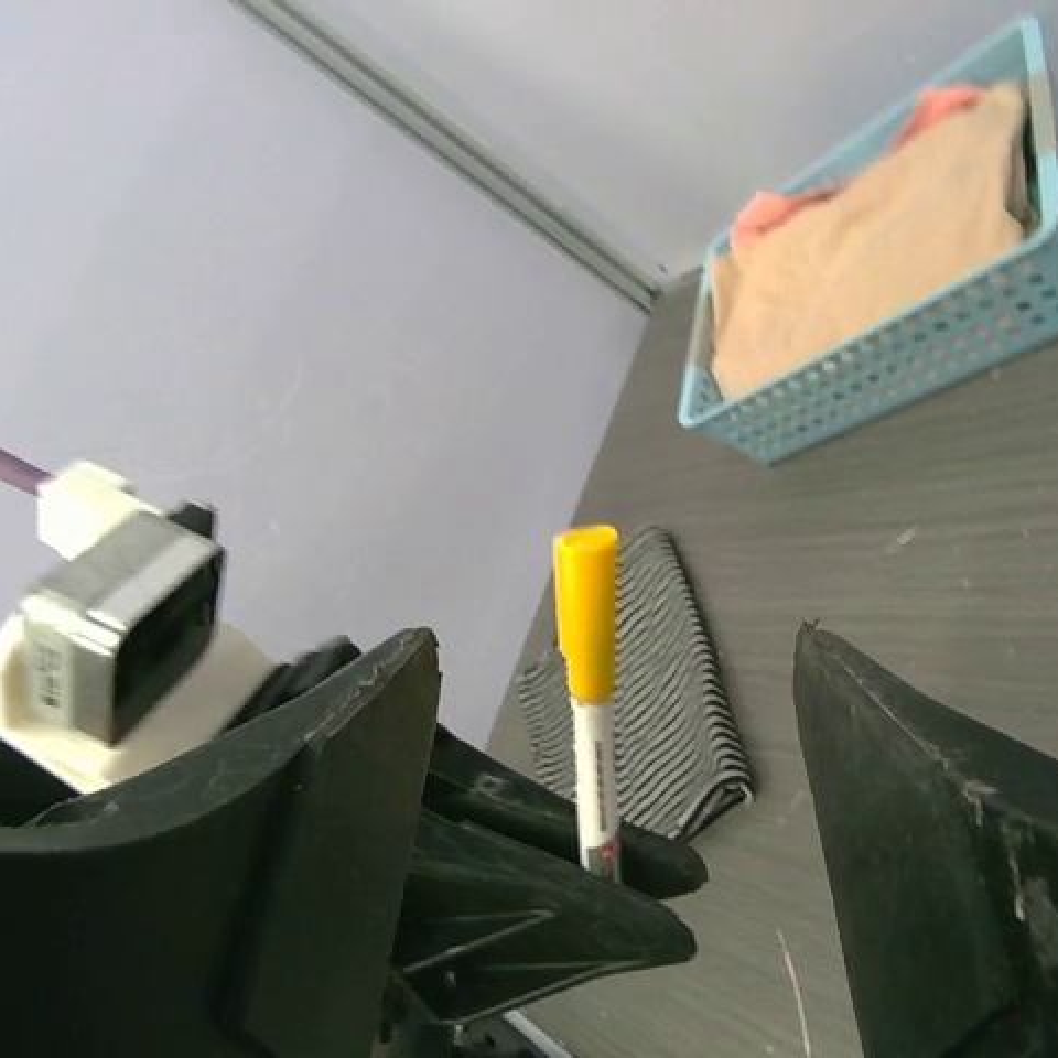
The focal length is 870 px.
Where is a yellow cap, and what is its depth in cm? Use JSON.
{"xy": [585, 552], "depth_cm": 17.2}
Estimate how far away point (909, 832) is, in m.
0.089
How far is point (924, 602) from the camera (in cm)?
51.6
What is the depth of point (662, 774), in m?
0.605
